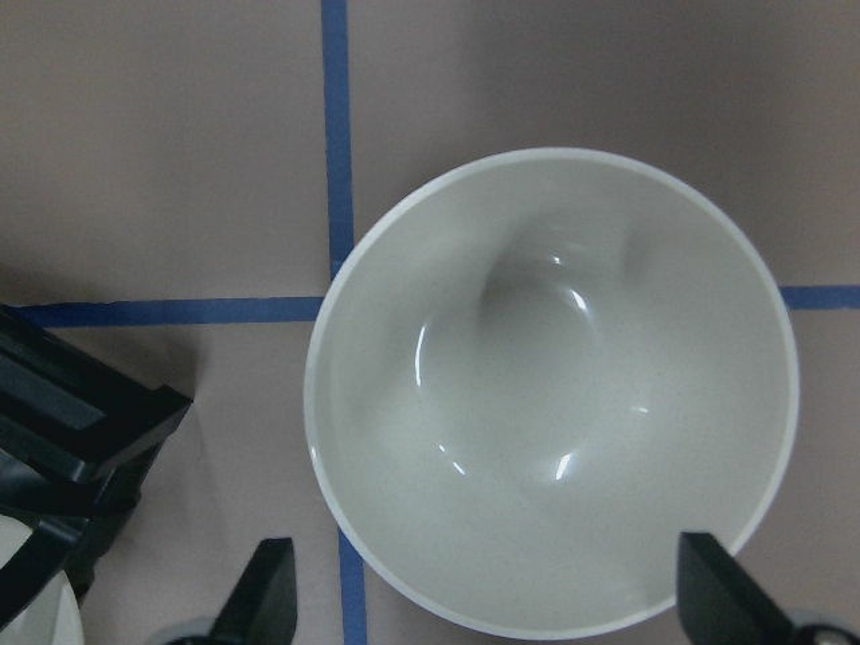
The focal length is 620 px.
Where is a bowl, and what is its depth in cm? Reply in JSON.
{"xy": [551, 375], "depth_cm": 25.5}
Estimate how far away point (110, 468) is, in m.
0.19
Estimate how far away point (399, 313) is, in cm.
23.9
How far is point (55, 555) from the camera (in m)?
0.23
